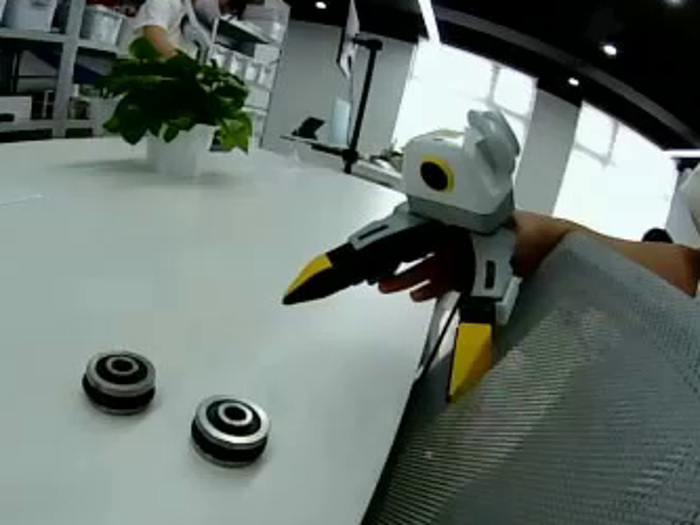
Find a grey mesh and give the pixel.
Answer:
(640,471)

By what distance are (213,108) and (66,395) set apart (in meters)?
0.774

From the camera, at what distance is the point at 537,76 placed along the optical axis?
4866 mm

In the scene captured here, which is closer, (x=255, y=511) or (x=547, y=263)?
(x=255, y=511)

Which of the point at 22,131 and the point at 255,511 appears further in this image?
the point at 22,131

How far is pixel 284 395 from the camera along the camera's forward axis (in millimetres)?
291

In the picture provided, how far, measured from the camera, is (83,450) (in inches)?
7.09

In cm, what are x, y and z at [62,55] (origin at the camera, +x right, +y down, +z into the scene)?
(-150.2, -130.4, 199.0)

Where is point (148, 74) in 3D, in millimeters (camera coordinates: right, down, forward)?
(-387, -418, 817)

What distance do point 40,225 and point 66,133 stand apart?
239.2cm

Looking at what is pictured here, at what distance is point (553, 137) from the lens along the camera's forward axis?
492.3 cm

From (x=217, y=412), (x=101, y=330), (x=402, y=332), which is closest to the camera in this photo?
(x=217, y=412)

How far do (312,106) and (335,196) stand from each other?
477.2 cm

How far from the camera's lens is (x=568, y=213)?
4.960 m

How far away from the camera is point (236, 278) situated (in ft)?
1.509

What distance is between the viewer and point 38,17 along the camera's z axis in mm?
1719

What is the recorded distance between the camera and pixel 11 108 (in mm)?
1921

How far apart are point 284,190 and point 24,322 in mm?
852
